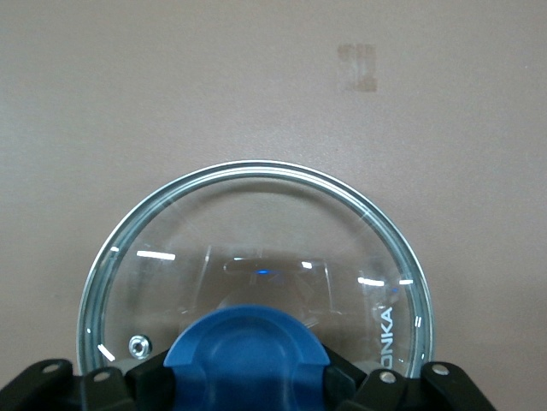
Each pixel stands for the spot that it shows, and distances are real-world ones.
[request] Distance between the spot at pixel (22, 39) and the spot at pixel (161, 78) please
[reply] My estimate is 86 millimetres.
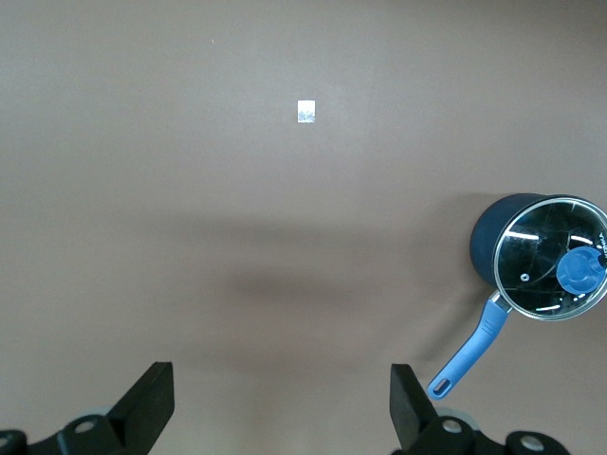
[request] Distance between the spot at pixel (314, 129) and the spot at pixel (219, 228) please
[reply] My estimate is 206 millimetres.
